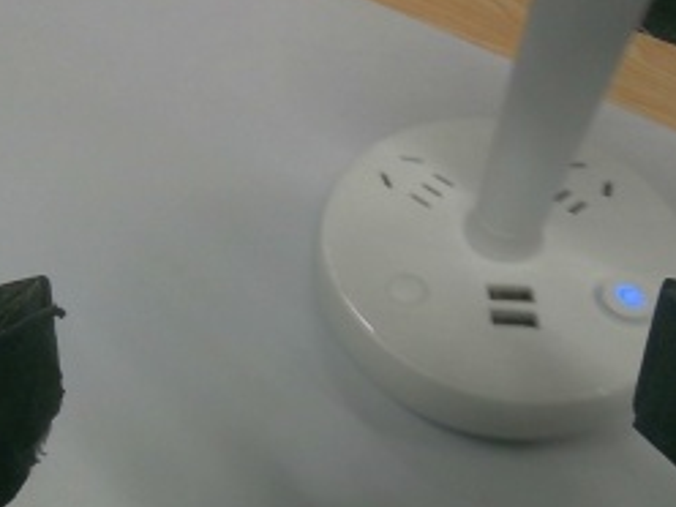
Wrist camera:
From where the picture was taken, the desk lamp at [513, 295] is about 17.9 cm away.
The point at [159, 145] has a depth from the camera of 25.8 cm.
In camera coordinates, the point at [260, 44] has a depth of 30.6 cm.
